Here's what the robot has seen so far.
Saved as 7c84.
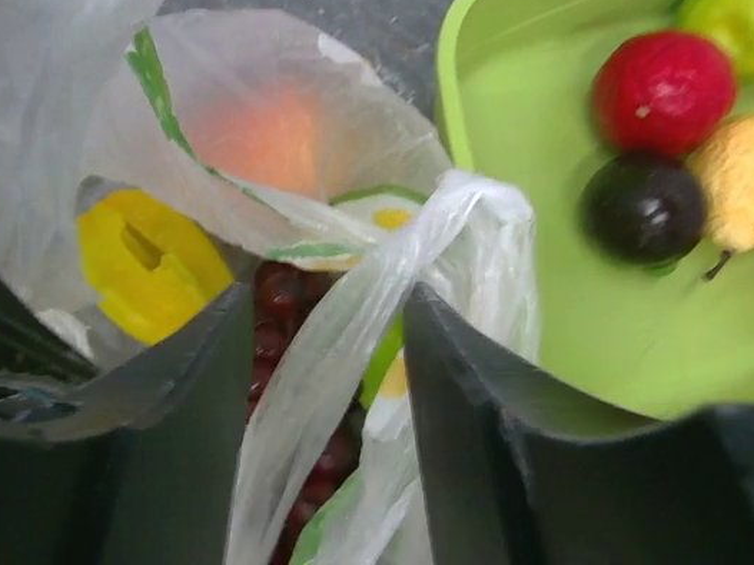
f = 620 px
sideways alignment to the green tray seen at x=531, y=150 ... Right: 0.122 m.
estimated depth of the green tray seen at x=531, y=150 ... 0.376 m.
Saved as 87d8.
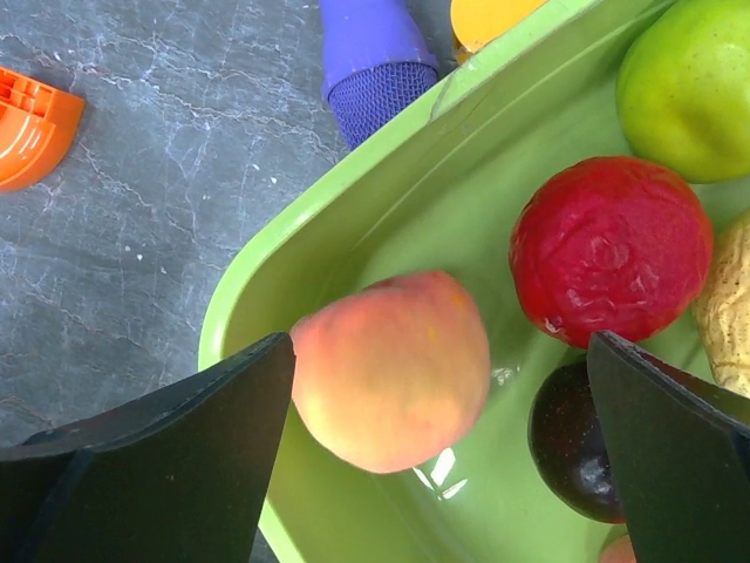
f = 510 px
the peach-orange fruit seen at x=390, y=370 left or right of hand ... Left.
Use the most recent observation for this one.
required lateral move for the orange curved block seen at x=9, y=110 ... Left.
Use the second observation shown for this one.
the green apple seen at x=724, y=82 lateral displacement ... Right: 0.094 m.
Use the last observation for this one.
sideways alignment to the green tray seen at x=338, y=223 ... Left: 0.037 m.
